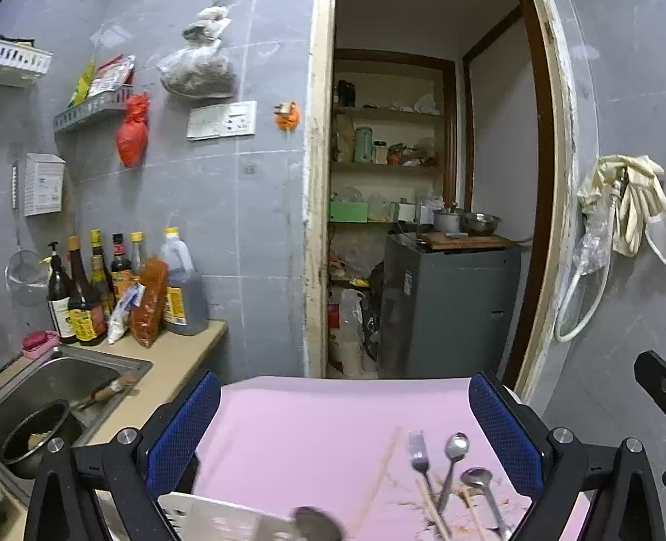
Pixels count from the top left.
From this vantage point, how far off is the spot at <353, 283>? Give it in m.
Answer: ~1.924 m
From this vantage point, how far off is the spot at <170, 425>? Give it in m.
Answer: ~0.068 m
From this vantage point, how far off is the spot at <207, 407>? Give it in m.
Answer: ~0.091 m
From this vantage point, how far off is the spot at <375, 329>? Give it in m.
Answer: ~1.759 m
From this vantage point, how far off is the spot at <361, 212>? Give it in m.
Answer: ~1.818 m
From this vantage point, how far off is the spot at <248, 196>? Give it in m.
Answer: ~0.669 m
